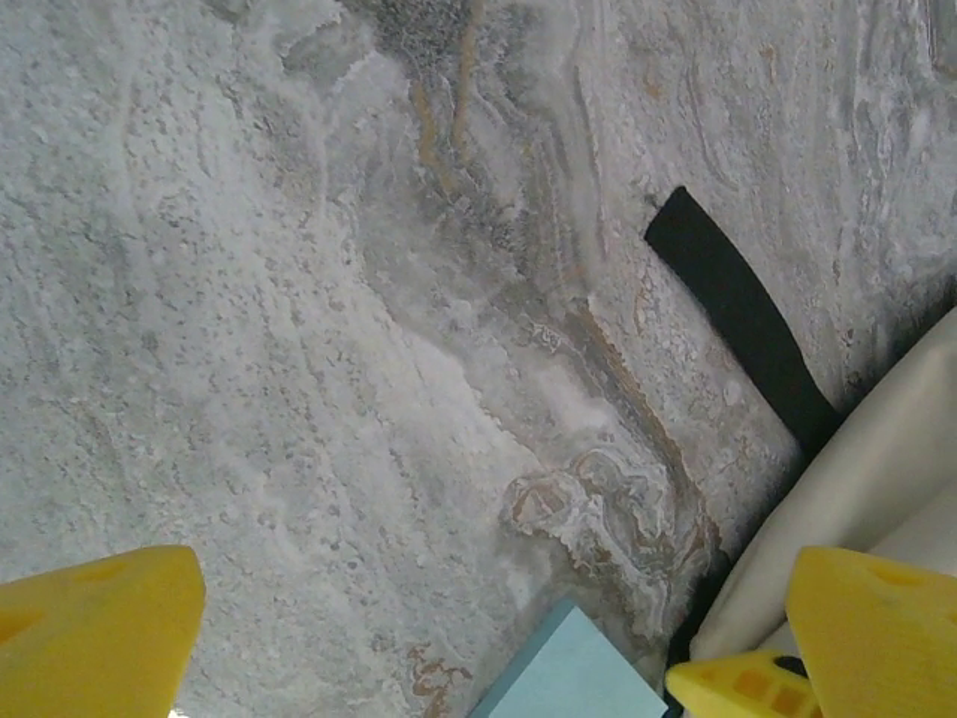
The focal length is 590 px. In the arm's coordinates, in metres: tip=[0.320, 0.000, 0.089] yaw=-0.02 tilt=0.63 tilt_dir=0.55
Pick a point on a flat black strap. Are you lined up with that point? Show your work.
Flat black strap: pixel (740, 322)
Going straight down, the gripper lands at: (345, 462)
Error right in the image ≈ 0.160 m
Error up in the image ≈ 0.032 m
Image right, in the arm's axes = (cos(yaw), sin(yaw)) = (cos(-0.02), sin(-0.02)) = (1.000, -0.020)
Image up, in the arm's axes = (-sin(yaw), cos(yaw)) = (0.020, 1.000)
Move = error right × image right + error up × image up = 0.160 × (1.000, -0.020) + 0.032 × (0.020, 1.000) = (0.161, 0.029) m
New position = tip + move = (0.320, 0.000) + (0.161, 0.029) = (0.481, 0.029) m
Length of the move = √(0.161² + 0.029²) = 0.164 m
Lined up (within 0.02 m)? 0.164 ≥ 0.02, so no
